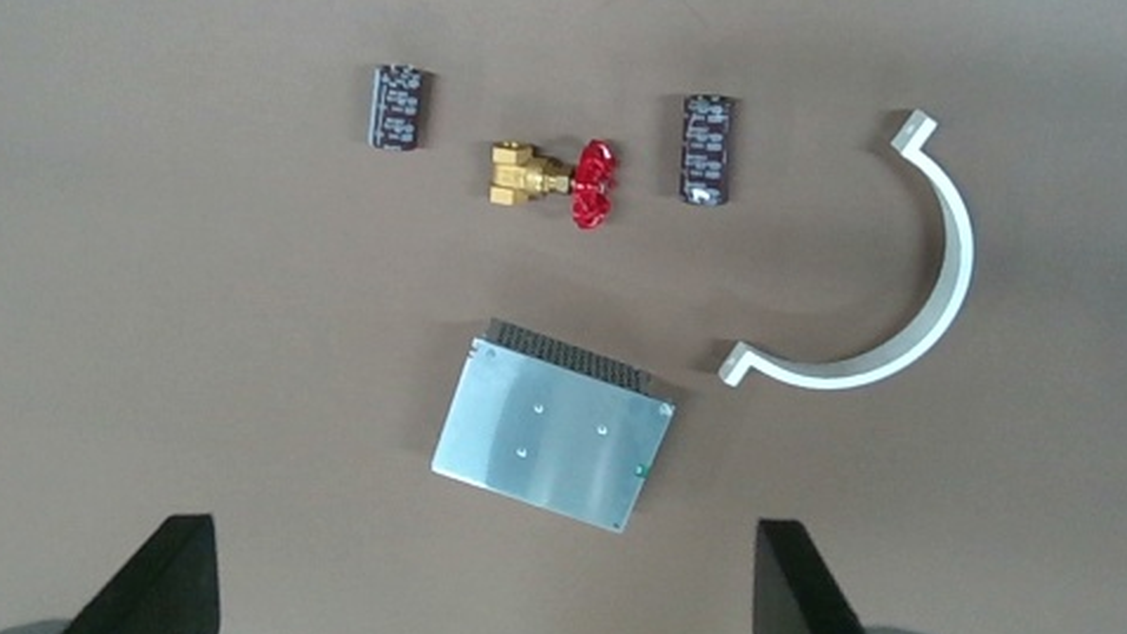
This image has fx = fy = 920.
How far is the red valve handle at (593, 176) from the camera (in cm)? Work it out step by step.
Physical size ≈ 5.3 cm
Endpoints: (585, 229), (600, 139)
Apparent size = √((600 - 585)² + (229 - 139)²) = 91 px
Depth = focal length · physical size / apparent size = 920 · 5.3 / 91 = 53.6 cm
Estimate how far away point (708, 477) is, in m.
0.611
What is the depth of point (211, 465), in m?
0.638
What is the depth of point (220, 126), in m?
0.570
